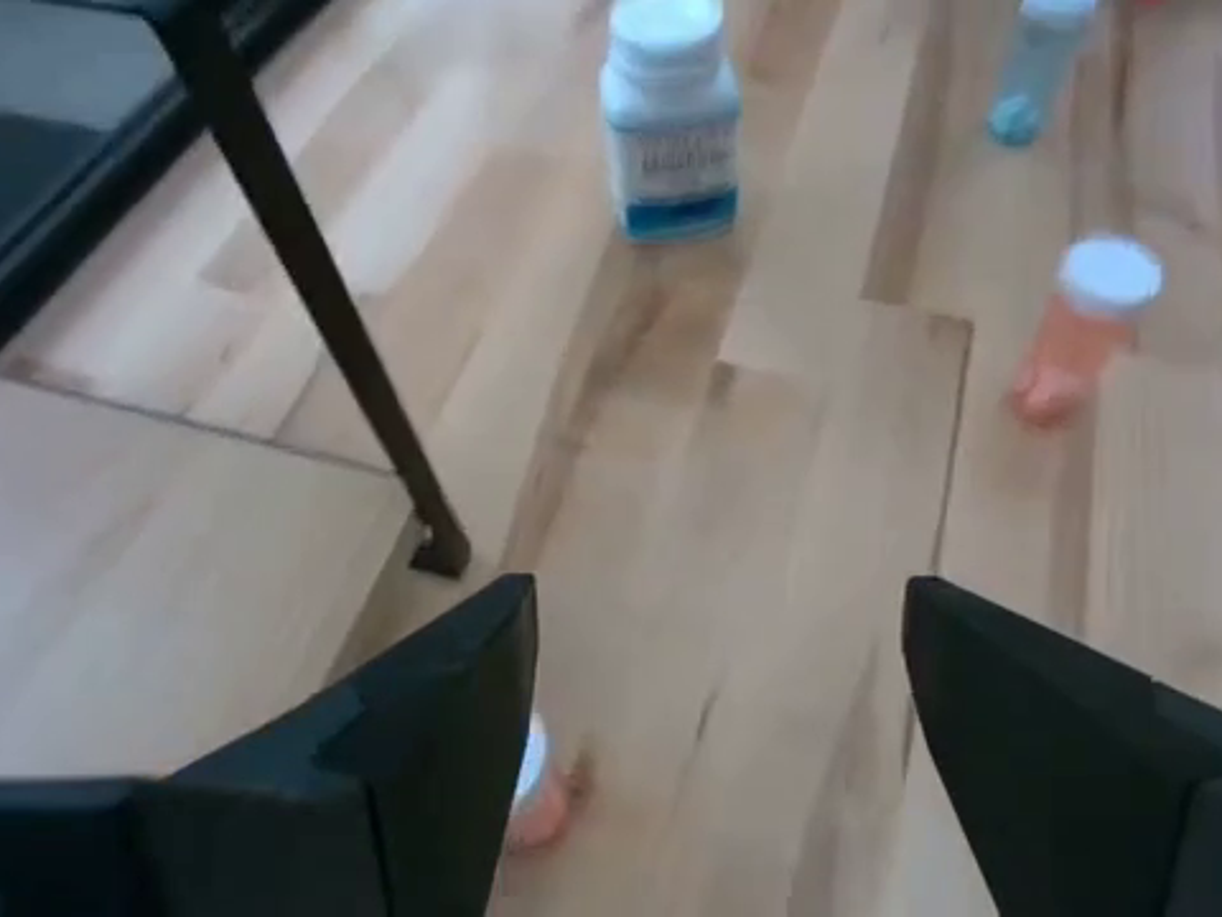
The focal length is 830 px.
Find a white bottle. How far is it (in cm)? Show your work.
Pixel: (668, 115)
Endpoints: (607, 122), (737, 122)
Size in pixels = 737 - 607 = 130 px
Physical size ≈ 4.6 cm
Depth = focal length * physical size / size in pixels = 830 * 4.6 / 130 = 29.4 cm
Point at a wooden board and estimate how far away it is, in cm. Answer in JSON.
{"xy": [57, 551], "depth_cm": 21.6}
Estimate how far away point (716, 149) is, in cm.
29.9
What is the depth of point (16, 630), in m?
0.20
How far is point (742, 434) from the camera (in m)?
0.28
